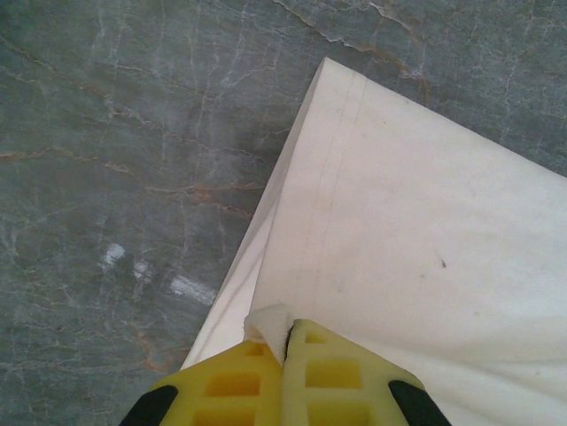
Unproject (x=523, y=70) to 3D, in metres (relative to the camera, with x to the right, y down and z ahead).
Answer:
(0.124, -0.072, 0.175)

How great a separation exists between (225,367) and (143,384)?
6.07 inches

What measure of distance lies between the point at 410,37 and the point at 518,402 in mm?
196

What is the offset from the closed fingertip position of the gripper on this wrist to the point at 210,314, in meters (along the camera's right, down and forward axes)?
(-0.038, 0.020, 0.094)

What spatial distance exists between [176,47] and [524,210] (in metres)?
0.191

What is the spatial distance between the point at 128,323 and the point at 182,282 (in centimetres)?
3.8

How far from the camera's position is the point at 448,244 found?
0.572 ft

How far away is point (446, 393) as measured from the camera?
0.178 metres

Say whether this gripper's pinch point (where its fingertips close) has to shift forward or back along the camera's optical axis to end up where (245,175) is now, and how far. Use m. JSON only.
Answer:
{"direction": "forward", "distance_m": 0.084}

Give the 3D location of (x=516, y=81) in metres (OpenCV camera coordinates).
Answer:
(0.121, -0.067, 0.176)

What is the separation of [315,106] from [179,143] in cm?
6.9

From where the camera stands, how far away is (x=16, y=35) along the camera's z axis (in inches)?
6.32

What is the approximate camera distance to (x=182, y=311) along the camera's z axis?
0.619 feet

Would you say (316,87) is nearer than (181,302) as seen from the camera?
Yes

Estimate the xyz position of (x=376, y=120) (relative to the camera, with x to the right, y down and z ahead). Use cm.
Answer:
(4.8, -4.6, 17.2)

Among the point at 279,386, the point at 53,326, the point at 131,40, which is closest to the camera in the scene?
the point at 279,386

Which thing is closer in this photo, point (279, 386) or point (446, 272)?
point (279, 386)

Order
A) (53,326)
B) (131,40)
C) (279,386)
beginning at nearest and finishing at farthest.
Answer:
(279,386)
(131,40)
(53,326)

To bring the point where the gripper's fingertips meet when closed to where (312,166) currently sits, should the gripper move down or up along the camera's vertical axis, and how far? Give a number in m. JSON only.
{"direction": "up", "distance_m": 0.057}

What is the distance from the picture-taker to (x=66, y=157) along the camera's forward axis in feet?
0.562

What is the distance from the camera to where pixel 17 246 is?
0.178 m

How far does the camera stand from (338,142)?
169mm

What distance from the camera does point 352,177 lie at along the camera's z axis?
0.559 feet

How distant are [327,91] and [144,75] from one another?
8.8 centimetres

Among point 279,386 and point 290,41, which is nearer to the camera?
point 279,386

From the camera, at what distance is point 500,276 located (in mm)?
178

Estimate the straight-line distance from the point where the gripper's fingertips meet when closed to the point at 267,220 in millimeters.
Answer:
91
